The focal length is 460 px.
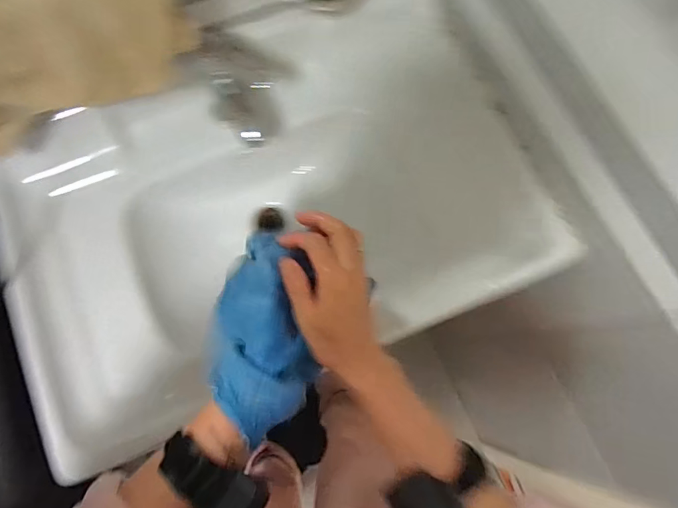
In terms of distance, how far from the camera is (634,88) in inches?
19.46

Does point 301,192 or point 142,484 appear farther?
point 301,192

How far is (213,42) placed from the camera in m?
0.52

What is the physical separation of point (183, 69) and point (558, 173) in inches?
19.64

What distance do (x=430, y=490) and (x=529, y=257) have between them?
0.39 metres

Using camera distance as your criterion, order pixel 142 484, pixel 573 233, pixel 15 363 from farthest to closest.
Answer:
1. pixel 573 233
2. pixel 15 363
3. pixel 142 484

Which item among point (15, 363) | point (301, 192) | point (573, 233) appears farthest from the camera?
point (301, 192)

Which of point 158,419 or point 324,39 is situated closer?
point 158,419

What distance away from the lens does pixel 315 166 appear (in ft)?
2.35

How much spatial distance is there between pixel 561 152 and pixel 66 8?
22.94 inches

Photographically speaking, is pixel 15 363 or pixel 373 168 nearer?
pixel 15 363

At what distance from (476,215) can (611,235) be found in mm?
157

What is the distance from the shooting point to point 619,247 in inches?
23.74

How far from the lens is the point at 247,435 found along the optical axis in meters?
0.40

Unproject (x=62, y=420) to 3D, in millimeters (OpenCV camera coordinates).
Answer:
(-333, 199, 533)

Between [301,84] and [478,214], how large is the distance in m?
0.32

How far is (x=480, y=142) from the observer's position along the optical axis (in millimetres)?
662

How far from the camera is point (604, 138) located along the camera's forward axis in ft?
1.80

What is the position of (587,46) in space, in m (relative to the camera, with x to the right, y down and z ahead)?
(0.269, -0.229, 0.522)

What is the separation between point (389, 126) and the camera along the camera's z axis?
0.68 metres

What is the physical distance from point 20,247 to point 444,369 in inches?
47.31

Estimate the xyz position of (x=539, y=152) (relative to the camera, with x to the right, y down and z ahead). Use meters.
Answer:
(0.264, -0.140, 0.645)

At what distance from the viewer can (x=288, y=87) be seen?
2.256 feet
